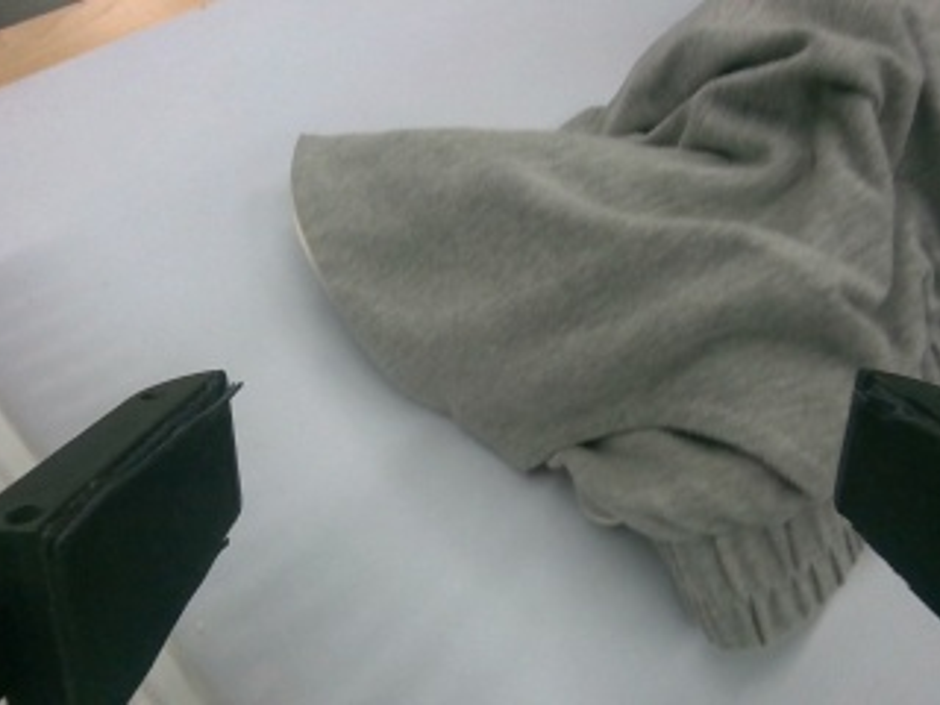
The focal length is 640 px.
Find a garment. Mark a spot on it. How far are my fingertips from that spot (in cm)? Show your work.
Where the fingertips would meet: at (539, 389), depth ≈ 11.2 cm
Garment: at (682, 280), depth ≈ 16.3 cm
Forward = object depth - fingertip depth = 16.3 - 11.2 = 5.1 cm
Right of the fingertips ≈ 4.2 cm
Down from the fingertips ≈ -2.5 cm
Straight-line distance = √(forward² + right² + down²) = √(5.1² + 4.2² + (-2.5)²) = 7.1 cm
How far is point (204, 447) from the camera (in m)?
0.079
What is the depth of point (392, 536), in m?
0.200
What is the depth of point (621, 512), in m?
0.178
